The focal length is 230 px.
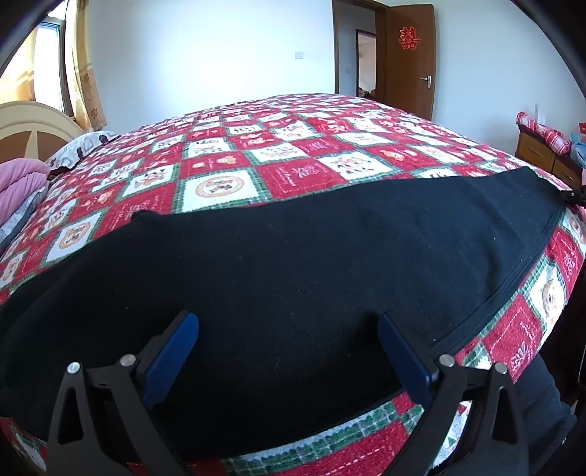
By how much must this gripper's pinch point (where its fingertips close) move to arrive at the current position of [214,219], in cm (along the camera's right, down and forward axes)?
(-5.0, -5.6, 2.0)

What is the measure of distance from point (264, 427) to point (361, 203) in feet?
0.549

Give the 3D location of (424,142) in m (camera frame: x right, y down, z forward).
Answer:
(0.288, -0.224, 0.366)

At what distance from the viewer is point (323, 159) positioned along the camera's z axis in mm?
287

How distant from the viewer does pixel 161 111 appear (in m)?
1.604

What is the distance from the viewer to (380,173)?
247 mm

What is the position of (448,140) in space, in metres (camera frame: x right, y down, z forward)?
(0.423, -0.287, 0.420)

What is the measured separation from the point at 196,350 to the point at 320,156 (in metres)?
0.287

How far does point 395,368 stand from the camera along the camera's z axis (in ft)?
0.271

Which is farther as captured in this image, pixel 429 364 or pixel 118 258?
pixel 118 258

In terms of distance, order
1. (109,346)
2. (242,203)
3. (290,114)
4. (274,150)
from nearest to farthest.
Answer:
(109,346), (242,203), (274,150), (290,114)

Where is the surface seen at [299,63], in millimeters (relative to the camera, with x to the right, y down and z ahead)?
(140, -1995, 1791)

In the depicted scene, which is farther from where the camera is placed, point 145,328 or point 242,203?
point 242,203

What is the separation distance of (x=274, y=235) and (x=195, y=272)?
0.056 metres

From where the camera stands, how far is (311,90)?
2046mm

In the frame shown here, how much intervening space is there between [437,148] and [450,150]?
0.036 m

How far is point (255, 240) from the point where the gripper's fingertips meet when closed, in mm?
47

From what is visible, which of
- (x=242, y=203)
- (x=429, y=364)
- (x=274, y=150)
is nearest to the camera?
(x=429, y=364)

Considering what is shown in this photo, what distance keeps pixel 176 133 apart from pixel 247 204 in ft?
1.791

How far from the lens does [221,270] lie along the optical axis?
0.127 m

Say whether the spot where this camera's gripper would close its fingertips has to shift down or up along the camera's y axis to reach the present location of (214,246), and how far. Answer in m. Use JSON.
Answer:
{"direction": "up", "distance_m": 0.037}

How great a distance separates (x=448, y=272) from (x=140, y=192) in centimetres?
33.4

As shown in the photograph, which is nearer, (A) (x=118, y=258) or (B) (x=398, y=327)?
(B) (x=398, y=327)

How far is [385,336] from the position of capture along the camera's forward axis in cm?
9.5

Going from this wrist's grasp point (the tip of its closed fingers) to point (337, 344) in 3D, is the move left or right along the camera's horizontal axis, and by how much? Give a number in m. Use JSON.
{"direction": "right", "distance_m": 0.025}

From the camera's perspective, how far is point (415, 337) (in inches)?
3.27

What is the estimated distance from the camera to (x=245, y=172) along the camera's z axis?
257mm
